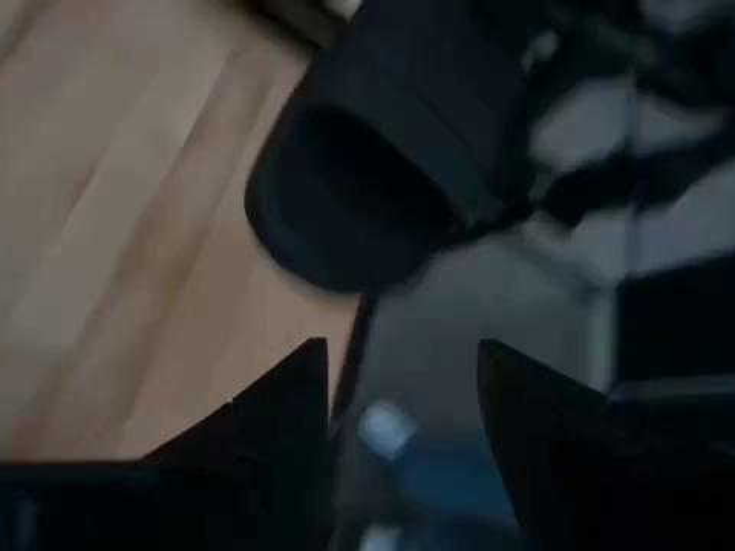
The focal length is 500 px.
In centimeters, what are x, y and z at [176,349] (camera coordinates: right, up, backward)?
(-14.4, -5.6, -37.0)

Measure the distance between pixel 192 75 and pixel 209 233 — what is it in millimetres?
150

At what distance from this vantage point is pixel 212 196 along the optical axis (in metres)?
0.421

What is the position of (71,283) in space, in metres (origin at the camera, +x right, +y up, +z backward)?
(-0.207, -0.006, -0.341)

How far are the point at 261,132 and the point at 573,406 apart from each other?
0.445 meters

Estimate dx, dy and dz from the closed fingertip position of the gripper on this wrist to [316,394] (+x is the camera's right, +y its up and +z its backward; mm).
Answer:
(-17, -1, 22)

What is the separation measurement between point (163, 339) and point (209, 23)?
304 millimetres

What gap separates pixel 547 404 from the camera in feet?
0.244

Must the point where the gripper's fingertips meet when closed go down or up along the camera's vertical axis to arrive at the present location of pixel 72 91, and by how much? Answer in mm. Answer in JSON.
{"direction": "up", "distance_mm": 163}

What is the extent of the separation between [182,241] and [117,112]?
0.380ft

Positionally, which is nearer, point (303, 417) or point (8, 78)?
point (303, 417)

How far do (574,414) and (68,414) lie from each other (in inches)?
13.52

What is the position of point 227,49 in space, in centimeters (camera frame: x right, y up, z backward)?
(-13.4, 21.6, -47.1)

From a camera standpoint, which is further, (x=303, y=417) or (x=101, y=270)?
(x=101, y=270)

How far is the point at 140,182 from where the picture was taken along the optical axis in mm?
388

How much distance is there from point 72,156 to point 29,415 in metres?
0.187

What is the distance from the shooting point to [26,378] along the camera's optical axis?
1.019ft

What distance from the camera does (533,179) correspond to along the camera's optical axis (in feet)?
2.220

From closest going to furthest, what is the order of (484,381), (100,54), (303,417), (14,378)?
(303,417), (484,381), (14,378), (100,54)

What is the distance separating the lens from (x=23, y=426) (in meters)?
0.303

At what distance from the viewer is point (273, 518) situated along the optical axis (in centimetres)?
6.3

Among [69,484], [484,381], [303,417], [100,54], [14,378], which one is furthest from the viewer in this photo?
[100,54]

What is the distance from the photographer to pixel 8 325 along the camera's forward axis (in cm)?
31.3

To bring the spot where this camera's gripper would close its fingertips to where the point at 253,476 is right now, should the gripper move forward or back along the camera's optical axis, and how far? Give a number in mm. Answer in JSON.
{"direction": "back", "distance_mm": 54}

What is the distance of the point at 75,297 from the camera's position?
0.340 metres

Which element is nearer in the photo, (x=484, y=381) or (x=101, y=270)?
(x=484, y=381)

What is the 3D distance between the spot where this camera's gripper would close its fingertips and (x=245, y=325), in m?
0.318
